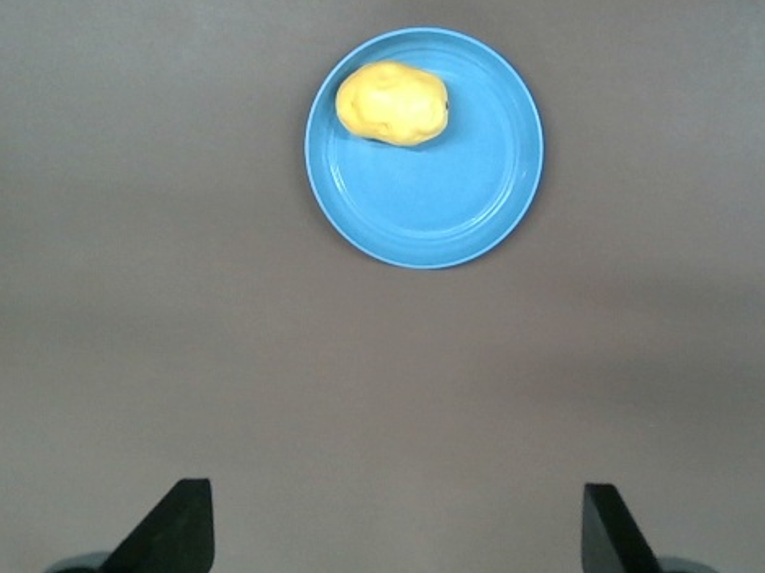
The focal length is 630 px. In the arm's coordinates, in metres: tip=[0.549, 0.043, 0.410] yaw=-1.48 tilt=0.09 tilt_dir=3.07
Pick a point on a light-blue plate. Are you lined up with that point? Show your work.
Light-blue plate: pixel (432, 204)
Going straight down, the gripper lands at: (434, 242)
Gap right in the picture ≈ -0.002 m
Gap up in the picture ≈ 0.033 m
Picture right, in the arm's axes = (cos(yaw), sin(yaw)) = (cos(-1.48), sin(-1.48)) = (0.091, -0.996)
Picture up, in the arm's axes = (-sin(yaw), cos(yaw)) = (0.996, 0.091)
Move = gap right × picture right + gap up × picture up = -0.002 × (0.091, -0.996) + 0.033 × (0.996, 0.091) = (0.033, 0.005) m
New position = tip + move = (0.549, 0.043) + (0.033, 0.005) = (0.582, 0.048) m
Distance to move = √(0.033² + 0.005²) = 0.033 m
Lined up (within 0.02 m)? 0.033 ≥ 0.02, so no
